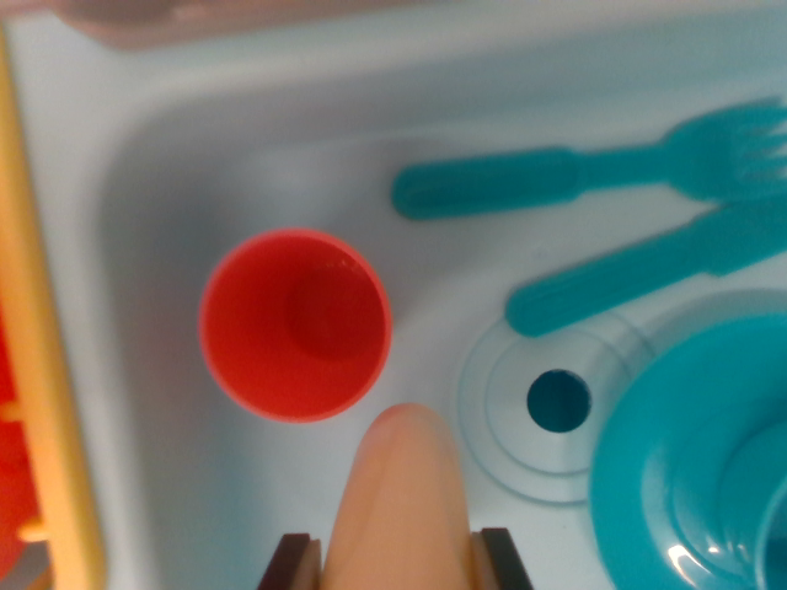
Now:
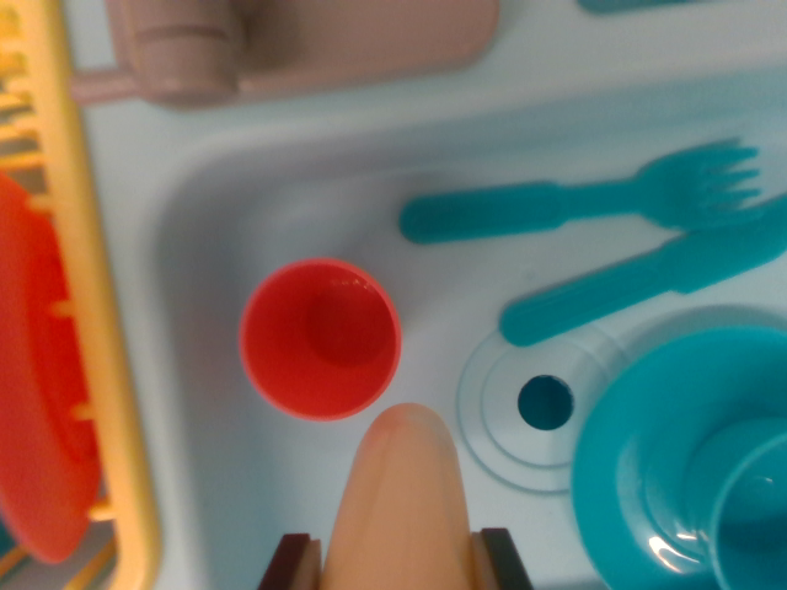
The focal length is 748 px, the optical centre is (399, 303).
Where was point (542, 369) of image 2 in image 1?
[555, 362]
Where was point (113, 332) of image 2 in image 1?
[45, 317]
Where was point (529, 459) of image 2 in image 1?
[540, 465]
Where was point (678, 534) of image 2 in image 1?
[709, 550]
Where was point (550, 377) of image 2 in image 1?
[563, 372]
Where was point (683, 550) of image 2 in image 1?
[714, 568]
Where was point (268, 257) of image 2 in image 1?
[242, 235]
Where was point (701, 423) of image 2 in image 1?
[738, 424]
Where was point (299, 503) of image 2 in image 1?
[278, 516]
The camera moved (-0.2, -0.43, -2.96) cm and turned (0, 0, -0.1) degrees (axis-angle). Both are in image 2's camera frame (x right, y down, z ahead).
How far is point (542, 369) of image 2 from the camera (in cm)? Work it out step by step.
Same point in image 1: (555, 362)
Lens distortion: small
Corrected for the turn = (555, 362) rotated by (0, 0, 0.1) degrees = (555, 362)
Shift in x = 555 - 542 = 13 px
Pixels from centre = 555 - 399 = 156 px
Depth = (focal length · move right - pixels from centre · move ahead) / shift = (748 · (-0.2) - 156 · (-2.96)) / 13 = (-149.6 - (-461.76)) / 13 = 312.16 / 13 = 24.0 cm
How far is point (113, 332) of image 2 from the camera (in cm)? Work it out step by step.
Same point in image 1: (45, 317)
Lens distortion: small
Corrected for the turn = (45, 317) rotated by (0, 0, 0.1) degrees = (45, 316)
Shift in x = 45 - 113 = -68 px
Pixels from centre = 45 - 399 = -354 px
Depth = (focal length · move right - pixels from centre · move ahead) / shift = (748 · (-0.2) - (-354) · (-2.96)) / (-68) = (-149.6 - 1047.84) / (-68) = -1197.44 / (-68) = 17.6 cm
